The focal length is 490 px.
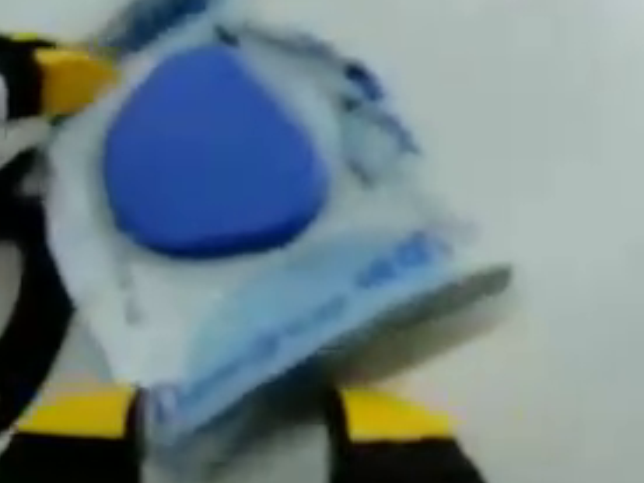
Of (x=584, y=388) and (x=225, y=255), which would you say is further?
(x=225, y=255)

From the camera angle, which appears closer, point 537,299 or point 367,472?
point 367,472

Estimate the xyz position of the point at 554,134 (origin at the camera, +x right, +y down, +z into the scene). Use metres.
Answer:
(0.082, -0.034, 0.156)

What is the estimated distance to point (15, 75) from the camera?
0.541 feet

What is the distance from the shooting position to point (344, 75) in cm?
17.8

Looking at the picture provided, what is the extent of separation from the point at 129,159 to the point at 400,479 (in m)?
0.14

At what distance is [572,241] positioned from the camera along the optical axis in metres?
0.14

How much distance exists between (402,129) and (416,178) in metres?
0.02

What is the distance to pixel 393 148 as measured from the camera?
157 mm

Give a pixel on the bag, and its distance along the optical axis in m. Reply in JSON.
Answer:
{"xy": [276, 281], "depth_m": 0.139}

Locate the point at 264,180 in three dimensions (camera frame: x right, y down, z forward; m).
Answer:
(-0.018, -0.019, 0.155)

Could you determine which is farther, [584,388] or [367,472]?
[584,388]

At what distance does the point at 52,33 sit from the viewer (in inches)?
10.41

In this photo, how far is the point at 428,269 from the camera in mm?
122

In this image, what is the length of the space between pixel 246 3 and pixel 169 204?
13.0 cm

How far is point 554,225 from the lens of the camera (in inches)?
5.57

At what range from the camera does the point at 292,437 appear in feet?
0.42

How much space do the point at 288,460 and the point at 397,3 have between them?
18.8 centimetres
